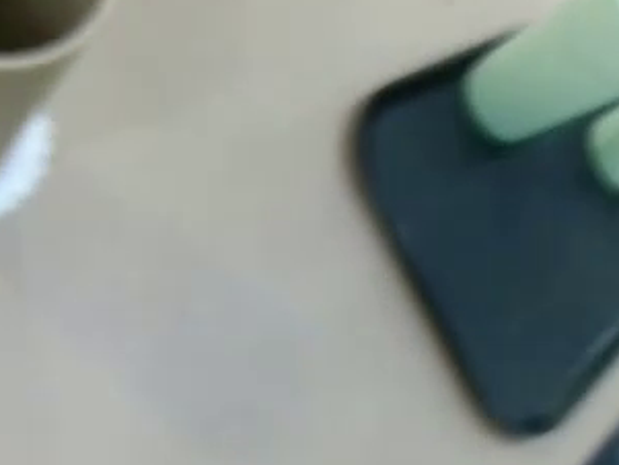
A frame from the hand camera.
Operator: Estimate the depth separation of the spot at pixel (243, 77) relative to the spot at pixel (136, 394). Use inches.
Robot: 3.5 in.
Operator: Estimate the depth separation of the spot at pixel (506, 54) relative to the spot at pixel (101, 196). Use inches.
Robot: 4.9 in.
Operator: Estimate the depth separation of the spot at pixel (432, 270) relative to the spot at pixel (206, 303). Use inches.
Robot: 3.4 in.
